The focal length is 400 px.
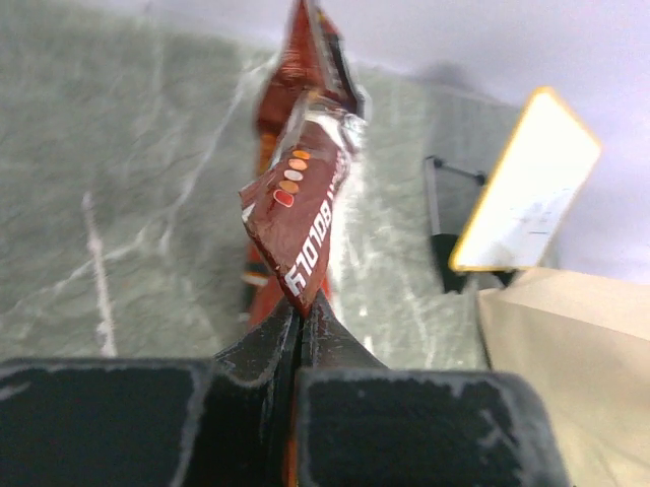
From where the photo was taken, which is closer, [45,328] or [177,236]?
[45,328]

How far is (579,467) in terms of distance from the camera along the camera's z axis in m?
0.427

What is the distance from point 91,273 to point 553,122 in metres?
0.475

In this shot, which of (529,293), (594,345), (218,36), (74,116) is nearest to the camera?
(74,116)

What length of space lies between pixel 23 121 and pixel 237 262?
0.156m

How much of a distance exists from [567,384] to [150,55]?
1.635 feet

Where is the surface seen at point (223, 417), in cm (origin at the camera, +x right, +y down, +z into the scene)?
(-1.0, 1.8, 4.1)

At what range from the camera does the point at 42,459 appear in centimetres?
3.0

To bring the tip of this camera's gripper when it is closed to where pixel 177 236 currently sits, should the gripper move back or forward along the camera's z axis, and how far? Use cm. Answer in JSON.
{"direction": "forward", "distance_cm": 12.5}

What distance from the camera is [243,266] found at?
306 mm

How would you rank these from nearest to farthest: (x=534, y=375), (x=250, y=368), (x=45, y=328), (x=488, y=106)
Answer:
(x=250, y=368) → (x=45, y=328) → (x=534, y=375) → (x=488, y=106)

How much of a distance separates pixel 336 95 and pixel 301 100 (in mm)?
14

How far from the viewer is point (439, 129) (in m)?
0.531

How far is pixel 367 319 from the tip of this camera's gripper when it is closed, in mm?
254

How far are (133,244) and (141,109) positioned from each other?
9.2 centimetres

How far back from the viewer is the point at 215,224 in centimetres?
29.5

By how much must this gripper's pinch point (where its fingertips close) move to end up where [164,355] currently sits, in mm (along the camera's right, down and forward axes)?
(-106, 53, 110)

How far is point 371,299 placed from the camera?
0.402 meters

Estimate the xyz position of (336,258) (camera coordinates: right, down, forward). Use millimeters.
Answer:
(12, 11, 375)

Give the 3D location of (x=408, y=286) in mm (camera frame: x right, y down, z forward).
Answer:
(95, 45, 447)

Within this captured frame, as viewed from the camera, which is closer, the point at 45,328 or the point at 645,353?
the point at 45,328

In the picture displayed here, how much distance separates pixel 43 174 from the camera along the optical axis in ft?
0.738

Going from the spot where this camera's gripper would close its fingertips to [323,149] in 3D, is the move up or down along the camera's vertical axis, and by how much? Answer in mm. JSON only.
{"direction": "up", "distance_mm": 51}

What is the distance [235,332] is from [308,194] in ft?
0.673

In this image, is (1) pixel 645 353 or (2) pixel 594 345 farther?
(2) pixel 594 345

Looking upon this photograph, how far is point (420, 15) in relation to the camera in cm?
36.3

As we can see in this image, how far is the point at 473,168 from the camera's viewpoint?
1.919ft
